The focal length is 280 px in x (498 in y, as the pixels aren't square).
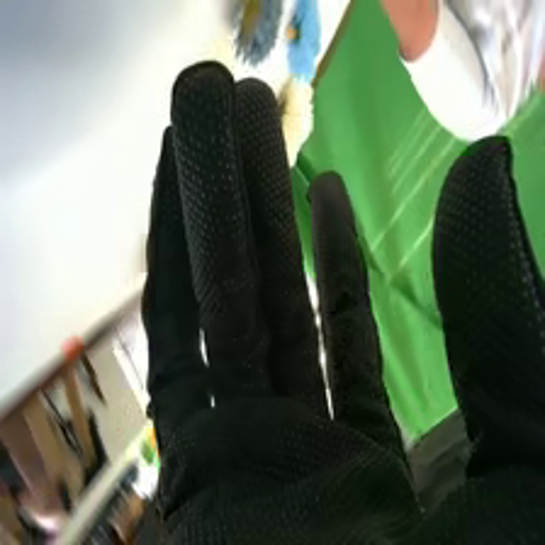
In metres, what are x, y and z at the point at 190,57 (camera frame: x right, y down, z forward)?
(-0.050, -0.071, 0.163)

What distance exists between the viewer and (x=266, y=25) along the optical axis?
16.4 centimetres

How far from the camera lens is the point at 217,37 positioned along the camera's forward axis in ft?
0.569

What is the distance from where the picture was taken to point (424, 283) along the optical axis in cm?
138.7

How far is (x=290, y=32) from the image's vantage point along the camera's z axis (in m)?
0.238

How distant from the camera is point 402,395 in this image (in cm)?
160.5

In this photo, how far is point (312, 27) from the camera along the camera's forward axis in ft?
0.773

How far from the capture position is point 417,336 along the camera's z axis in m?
1.482

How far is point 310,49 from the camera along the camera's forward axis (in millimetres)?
242

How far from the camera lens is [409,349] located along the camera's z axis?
4.986 feet

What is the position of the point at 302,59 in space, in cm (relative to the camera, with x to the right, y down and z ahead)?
(2.5, -10.6, 24.6)
